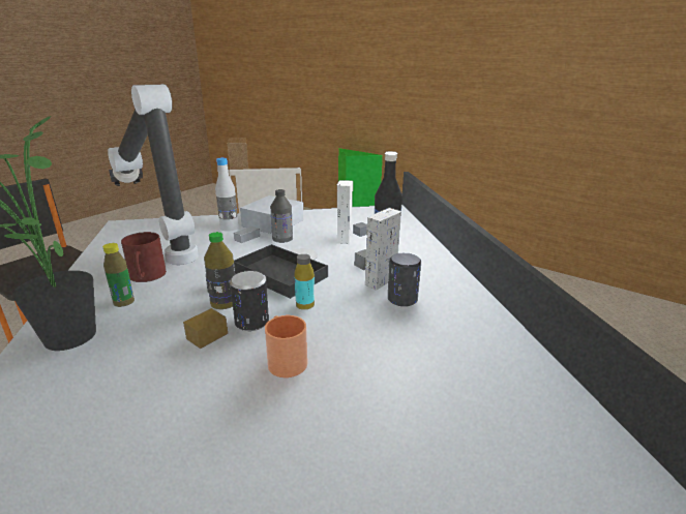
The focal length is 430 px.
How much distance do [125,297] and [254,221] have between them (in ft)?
1.689

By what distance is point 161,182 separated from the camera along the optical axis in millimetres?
1116

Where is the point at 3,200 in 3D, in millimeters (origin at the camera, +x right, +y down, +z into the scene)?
(-1702, -287, 2179)

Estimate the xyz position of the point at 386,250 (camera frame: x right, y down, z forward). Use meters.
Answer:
(0.108, -0.016, 1.056)

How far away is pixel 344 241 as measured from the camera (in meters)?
1.328

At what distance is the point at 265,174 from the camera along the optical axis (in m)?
2.558

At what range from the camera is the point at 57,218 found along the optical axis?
2.392m

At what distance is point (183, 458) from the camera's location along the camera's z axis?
2.073 ft

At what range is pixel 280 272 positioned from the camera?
3.781 ft

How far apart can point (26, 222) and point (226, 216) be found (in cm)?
68.7

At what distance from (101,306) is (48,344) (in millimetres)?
165

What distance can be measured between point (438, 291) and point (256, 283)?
0.463m

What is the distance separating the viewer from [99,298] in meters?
1.032

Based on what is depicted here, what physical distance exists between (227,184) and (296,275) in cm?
54.8

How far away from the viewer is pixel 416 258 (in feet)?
3.262

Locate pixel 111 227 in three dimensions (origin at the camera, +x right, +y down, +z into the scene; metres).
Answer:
(-0.771, -0.101, 1.441)

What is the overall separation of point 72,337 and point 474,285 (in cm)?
90.8

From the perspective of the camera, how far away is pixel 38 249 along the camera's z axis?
0.792 metres
